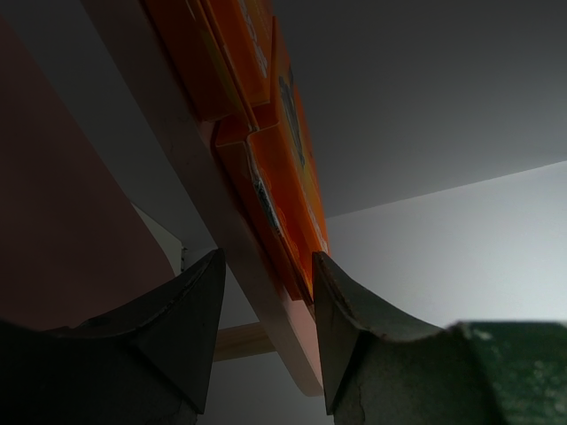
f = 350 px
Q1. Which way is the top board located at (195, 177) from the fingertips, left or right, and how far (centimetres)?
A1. 2.7 cm to the left.

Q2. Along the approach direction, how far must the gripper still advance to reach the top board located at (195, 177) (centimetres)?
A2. Roughly 1.2 cm.

